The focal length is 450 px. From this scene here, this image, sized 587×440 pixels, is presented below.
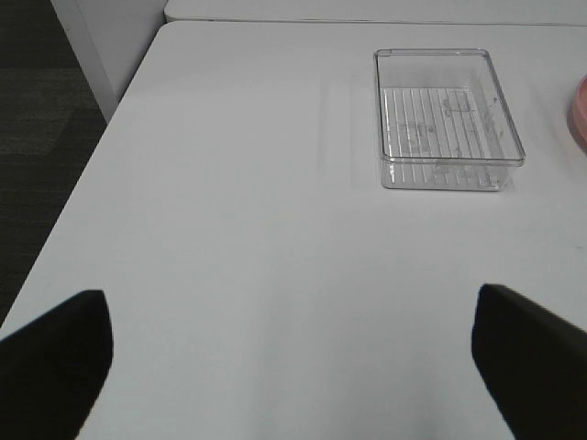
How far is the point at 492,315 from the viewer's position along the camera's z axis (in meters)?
0.112

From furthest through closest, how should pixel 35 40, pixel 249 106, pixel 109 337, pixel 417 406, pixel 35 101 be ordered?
pixel 35 40 → pixel 35 101 → pixel 249 106 → pixel 417 406 → pixel 109 337

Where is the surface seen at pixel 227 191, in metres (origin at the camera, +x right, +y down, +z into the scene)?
(-0.067, -0.009, 0.474)

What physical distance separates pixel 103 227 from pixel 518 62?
1.811 feet

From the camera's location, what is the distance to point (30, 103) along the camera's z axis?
67.31 inches

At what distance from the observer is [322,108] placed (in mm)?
558

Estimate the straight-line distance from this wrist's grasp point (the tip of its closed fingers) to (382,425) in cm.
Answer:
24.7

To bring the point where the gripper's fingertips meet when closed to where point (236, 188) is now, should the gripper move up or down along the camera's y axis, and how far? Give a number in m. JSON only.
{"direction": "up", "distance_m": 0.044}

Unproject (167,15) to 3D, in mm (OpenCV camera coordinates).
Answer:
(-195, -290, 715)

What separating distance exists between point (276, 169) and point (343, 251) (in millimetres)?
127

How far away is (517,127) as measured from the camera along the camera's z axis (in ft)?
1.723

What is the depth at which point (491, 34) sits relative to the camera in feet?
2.136

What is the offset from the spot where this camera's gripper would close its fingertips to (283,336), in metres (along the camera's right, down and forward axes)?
(-0.006, 0.079, 0.247)

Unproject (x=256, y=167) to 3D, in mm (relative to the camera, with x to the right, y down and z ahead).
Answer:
(-39, -36, 496)

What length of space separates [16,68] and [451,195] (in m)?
1.967

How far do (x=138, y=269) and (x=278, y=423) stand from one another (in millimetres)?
184

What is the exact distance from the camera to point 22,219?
4.432 ft

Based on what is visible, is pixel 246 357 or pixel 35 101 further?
pixel 35 101

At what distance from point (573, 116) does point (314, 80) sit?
312mm

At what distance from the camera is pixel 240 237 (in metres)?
0.434

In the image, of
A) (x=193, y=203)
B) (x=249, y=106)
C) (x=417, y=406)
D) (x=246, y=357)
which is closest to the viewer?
(x=417, y=406)

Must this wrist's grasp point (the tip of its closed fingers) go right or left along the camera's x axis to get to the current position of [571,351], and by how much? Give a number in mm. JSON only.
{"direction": "right", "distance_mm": 52}

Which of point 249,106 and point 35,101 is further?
point 35,101

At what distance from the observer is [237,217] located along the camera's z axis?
0.450 metres

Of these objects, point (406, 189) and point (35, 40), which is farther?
point (35, 40)

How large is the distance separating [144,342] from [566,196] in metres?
0.421

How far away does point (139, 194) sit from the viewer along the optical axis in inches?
18.63
